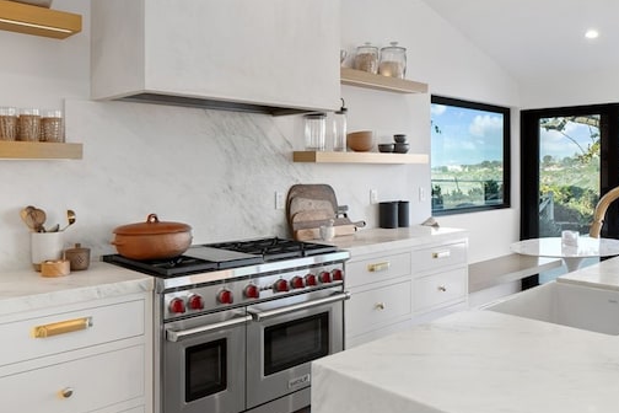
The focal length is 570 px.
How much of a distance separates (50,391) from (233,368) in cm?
82

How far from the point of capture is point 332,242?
354 centimetres

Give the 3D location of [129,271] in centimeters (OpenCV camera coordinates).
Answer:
(-82, 29, 257)

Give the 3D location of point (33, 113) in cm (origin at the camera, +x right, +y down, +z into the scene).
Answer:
(-120, -40, 250)

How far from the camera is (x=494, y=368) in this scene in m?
1.21

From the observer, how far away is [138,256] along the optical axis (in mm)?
2610

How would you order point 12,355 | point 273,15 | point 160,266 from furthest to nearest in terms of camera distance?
point 273,15
point 160,266
point 12,355

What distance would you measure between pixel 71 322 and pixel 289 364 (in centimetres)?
119

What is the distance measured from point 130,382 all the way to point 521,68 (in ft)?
15.5

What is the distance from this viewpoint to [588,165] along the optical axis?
548 centimetres

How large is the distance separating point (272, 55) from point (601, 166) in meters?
3.83

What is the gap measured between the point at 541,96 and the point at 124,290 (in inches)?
188

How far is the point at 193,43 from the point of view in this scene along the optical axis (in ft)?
8.63

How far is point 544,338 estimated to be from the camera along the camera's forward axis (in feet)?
4.59

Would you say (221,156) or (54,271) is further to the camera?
(221,156)

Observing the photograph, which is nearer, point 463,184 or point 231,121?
point 231,121

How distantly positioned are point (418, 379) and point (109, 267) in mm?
1915

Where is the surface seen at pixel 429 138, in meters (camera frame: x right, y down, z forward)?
(1.02, -0.58, 4.81)

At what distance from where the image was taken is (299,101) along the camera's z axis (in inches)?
123

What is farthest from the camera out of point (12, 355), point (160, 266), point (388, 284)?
point (388, 284)

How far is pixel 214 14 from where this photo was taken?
2.71 metres

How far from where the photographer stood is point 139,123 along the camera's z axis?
9.78ft

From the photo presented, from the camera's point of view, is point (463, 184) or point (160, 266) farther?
point (463, 184)
